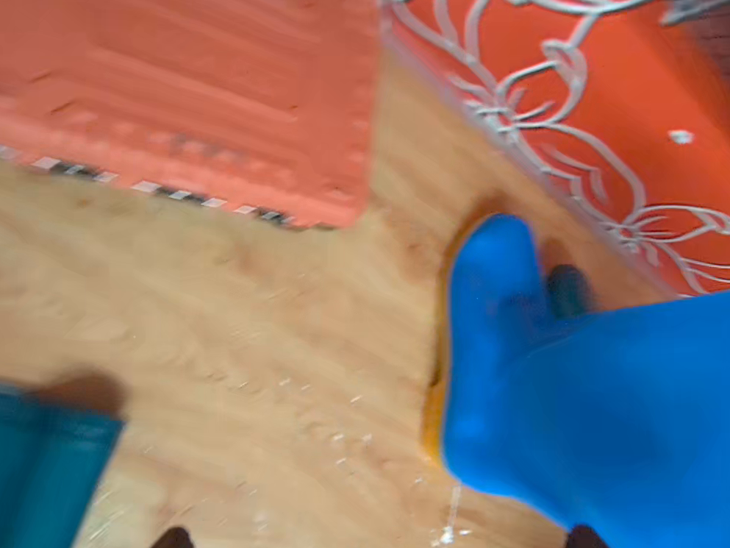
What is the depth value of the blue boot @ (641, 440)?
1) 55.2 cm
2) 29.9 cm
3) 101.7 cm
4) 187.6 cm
2
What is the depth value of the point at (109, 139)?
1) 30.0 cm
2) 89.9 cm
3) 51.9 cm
1
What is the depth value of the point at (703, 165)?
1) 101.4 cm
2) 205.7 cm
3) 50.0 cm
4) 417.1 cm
3
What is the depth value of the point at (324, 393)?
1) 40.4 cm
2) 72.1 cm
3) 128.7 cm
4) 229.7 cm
1
